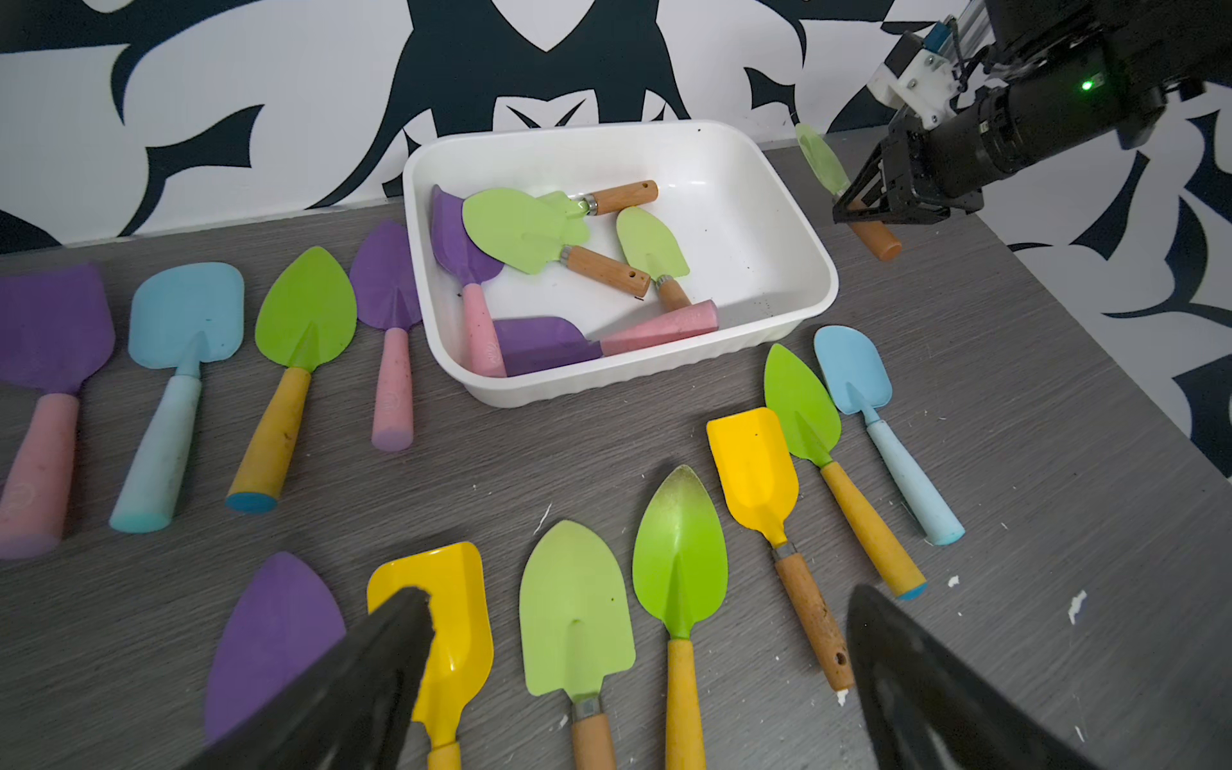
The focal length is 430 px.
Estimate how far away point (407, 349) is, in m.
0.353
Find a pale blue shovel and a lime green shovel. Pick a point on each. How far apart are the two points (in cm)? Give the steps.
Pale blue shovel: at (853, 370), depth ≈ 43.1 cm
Lime green shovel: at (571, 600), depth ≈ 29.6 cm
Difference in the image plane ≈ 30.3 cm
Depth difference = 43.1 - 29.6 = 13.5 cm
Straight-line distance = sqrt(difference in the image plane^2 + depth difference^2) = sqrt(30.3^2 + 13.5^2) = 33.2 cm
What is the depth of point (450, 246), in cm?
38.3
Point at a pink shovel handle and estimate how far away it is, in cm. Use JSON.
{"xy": [395, 412], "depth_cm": 30.6}
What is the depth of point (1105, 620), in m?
0.360
